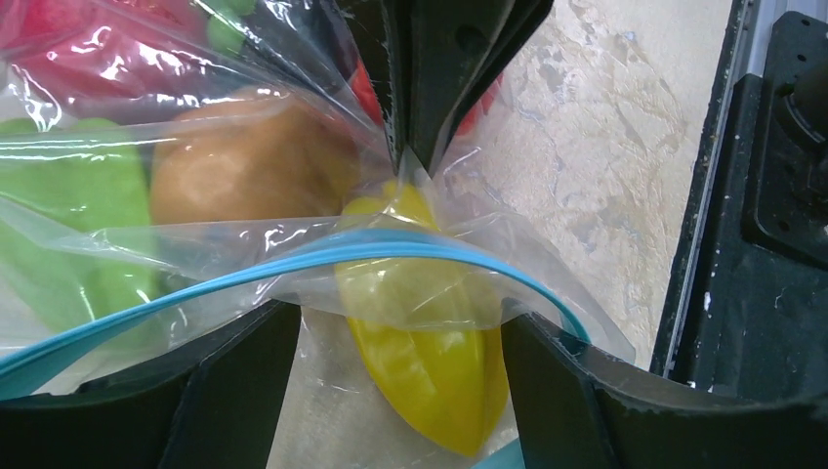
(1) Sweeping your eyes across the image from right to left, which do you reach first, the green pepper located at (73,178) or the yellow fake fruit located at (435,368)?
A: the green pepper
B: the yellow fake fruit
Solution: B
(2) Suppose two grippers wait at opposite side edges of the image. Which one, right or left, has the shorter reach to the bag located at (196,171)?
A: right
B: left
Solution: B
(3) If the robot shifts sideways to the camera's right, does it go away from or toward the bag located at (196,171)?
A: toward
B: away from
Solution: B
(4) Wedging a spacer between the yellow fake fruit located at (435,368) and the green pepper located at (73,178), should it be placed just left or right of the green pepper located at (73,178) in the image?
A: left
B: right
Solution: B
